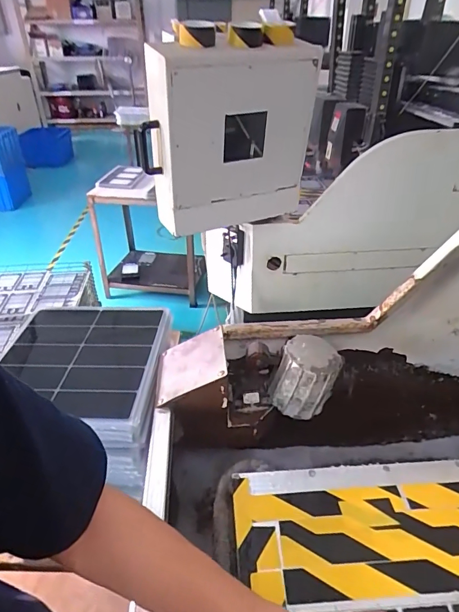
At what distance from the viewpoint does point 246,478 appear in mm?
633

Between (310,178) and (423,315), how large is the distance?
1.525 m

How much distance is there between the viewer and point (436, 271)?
68.1cm

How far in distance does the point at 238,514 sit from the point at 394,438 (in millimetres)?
515

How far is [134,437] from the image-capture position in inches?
24.98

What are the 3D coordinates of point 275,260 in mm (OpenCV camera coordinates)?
(158, -156, 1396)

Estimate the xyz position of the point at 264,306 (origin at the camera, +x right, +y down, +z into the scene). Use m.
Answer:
(0.132, 0.001, 1.535)

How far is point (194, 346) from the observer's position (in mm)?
735

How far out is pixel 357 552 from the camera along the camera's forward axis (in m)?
0.540

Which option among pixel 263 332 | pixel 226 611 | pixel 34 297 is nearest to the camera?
pixel 226 611

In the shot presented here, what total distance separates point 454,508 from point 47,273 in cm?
227.2

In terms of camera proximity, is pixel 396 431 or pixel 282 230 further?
pixel 282 230

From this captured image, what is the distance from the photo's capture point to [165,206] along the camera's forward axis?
1.181m

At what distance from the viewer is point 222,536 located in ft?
1.926

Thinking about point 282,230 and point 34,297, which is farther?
point 34,297

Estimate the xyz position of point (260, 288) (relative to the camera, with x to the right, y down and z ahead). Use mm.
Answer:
(113, -63, 1505)

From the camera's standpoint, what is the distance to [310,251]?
53.74 inches

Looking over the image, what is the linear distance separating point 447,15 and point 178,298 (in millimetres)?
1935

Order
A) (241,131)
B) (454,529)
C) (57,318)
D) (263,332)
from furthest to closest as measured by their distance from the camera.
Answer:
(241,131) → (57,318) → (263,332) → (454,529)

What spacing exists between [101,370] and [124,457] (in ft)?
0.558

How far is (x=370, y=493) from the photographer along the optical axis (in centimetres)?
60.7

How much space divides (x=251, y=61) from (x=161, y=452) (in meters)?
0.943

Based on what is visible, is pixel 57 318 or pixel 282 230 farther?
pixel 282 230
